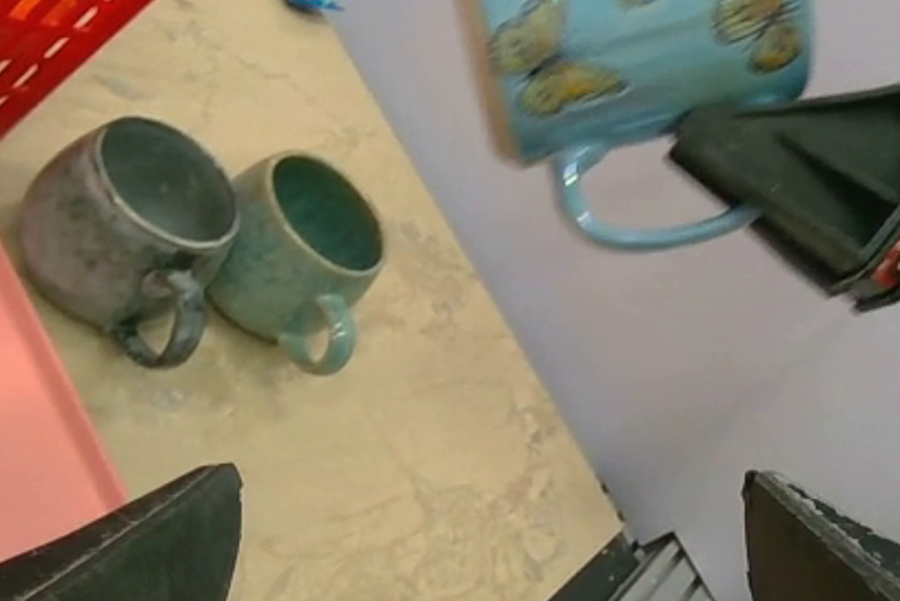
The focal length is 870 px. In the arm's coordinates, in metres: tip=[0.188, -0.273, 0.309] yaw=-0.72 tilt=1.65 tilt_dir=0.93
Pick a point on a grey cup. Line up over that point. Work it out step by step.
Grey cup: pixel (127, 218)
Where the gripper would land: below the picture
Error right in the picture: about -0.051 m
Error up in the picture: about 0.246 m
Picture right, in the arm's axes = (cos(yaw), sin(yaw)) = (cos(-0.72), sin(-0.72)) = (0.752, -0.659)
Picture up, in the arm's axes = (-sin(yaw), cos(yaw)) = (0.659, 0.752)
Move = error right * picture right + error up * picture up = -0.051 * (0.752, -0.659) + 0.246 * (0.659, 0.752) = (0.124, 0.219) m
Target = tip + move = (0.188, -0.273) + (0.124, 0.219) = (0.312, -0.054) m
Distance to move = sqrt(0.124^2 + 0.219^2) = 0.252 m
Lined up before the move (within 0.02 m)? 0.252 >= 0.02, so no
